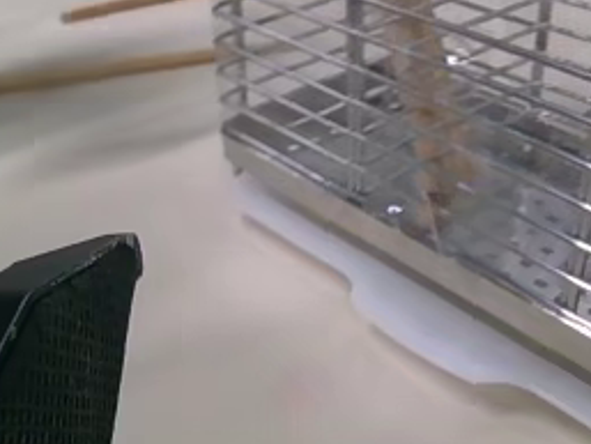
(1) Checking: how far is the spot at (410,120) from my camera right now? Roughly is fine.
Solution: 23 centimetres
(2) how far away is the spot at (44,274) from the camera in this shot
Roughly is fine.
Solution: 8 centimetres
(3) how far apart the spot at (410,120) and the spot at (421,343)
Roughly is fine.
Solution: 6 centimetres
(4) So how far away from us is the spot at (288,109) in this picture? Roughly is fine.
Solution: 27 centimetres
